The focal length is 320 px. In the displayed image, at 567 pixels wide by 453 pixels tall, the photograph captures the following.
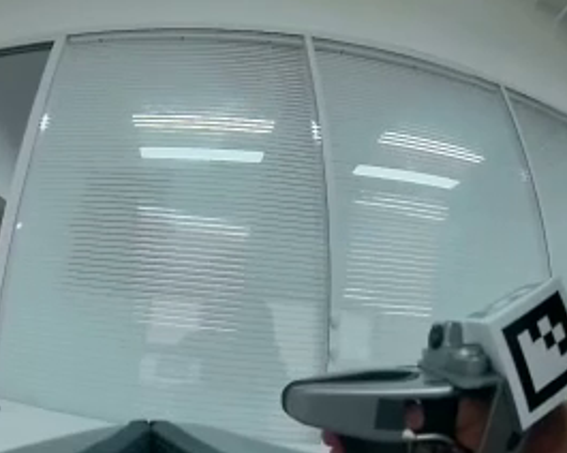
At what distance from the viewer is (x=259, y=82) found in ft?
4.035

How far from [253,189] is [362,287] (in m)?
0.458

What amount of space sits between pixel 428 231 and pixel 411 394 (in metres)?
1.075

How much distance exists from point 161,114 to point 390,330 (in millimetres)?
1049

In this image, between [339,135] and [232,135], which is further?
[339,135]

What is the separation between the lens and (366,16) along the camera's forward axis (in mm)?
1523

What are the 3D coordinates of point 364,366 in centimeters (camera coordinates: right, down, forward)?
(26.2, 40.6, 97.5)

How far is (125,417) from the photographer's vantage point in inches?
29.55

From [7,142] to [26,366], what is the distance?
2311mm

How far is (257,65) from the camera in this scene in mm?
1258

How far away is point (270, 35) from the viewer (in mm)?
1313

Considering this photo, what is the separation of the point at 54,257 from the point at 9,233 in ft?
0.657

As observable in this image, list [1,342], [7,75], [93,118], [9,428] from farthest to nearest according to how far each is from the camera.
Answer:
[7,75], [93,118], [1,342], [9,428]

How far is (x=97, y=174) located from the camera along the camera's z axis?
95.8cm

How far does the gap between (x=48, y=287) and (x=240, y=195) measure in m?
0.693

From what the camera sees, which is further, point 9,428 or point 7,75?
point 7,75

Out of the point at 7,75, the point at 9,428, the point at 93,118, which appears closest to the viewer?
the point at 9,428

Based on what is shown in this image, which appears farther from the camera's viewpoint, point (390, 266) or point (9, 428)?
point (390, 266)

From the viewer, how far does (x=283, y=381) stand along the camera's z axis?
903 millimetres

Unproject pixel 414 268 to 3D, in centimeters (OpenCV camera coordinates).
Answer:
(43.4, 12.9, 112.9)

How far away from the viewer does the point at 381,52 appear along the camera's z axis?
1.438 metres

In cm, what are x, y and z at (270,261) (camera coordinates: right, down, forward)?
(-3.6, 10.6, 100.6)

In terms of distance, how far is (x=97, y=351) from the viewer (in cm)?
78.6
